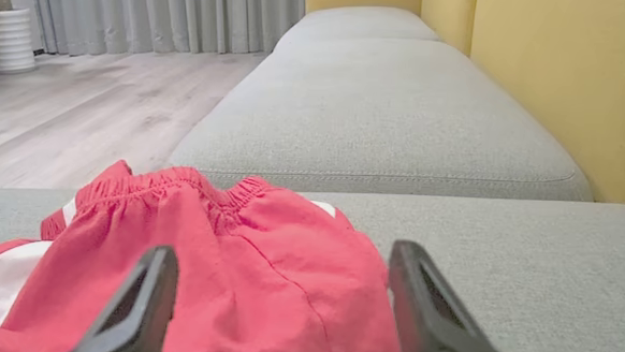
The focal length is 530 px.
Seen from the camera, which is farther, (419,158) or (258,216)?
(419,158)

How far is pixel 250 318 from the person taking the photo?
22.4 centimetres

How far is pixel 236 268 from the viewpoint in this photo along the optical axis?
0.25m

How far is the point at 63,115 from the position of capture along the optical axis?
2240 mm

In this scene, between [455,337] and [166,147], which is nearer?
[455,337]

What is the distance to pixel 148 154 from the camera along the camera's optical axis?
5.806 feet

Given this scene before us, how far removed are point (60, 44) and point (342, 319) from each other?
421.9cm

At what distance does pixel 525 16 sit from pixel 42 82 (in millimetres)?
2658

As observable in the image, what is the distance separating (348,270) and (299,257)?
0.03m

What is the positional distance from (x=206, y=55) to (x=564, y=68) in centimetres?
314.0

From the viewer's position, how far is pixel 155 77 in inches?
117.63

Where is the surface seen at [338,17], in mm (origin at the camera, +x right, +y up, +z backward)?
(106, 660, -2288)

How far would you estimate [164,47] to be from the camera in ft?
12.65

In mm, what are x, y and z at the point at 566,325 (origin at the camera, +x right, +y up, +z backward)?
(142, -84, -298)

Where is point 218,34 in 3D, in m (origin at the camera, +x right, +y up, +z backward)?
(-0.669, 0.994, -3.790)

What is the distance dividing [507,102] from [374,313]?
0.76m

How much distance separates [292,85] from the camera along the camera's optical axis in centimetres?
95.5

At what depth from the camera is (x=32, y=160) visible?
1.71m

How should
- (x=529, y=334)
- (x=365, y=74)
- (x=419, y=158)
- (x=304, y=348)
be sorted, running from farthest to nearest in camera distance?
(x=365, y=74) → (x=419, y=158) → (x=529, y=334) → (x=304, y=348)

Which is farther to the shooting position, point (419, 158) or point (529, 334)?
point (419, 158)

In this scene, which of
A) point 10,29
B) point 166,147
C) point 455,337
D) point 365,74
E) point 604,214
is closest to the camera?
point 455,337

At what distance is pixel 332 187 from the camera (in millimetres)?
657

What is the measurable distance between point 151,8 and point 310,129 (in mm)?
3416
